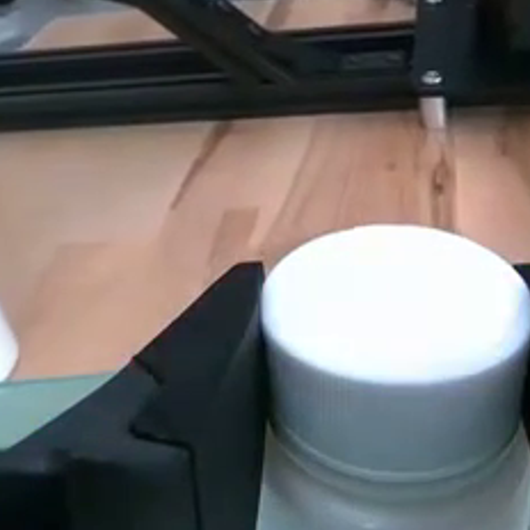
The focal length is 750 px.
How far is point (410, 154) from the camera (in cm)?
35.8
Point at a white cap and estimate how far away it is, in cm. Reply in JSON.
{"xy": [396, 304], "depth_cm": 9.2}
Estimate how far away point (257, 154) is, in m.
0.376
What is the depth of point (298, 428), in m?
0.088
